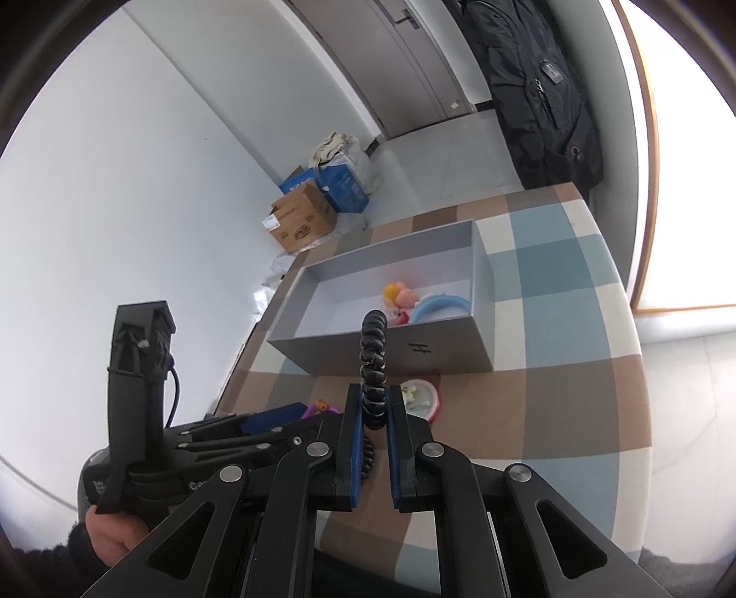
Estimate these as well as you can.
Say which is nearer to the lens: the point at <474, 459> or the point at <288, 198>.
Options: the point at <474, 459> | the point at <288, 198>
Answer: the point at <474, 459>
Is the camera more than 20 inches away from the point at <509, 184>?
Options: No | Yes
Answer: Yes
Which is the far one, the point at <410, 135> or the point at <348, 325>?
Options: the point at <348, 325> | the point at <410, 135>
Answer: the point at <410, 135>
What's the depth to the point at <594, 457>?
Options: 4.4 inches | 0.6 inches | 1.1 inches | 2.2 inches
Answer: 4.4 inches
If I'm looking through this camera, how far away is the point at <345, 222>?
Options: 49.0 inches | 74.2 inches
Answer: 49.0 inches
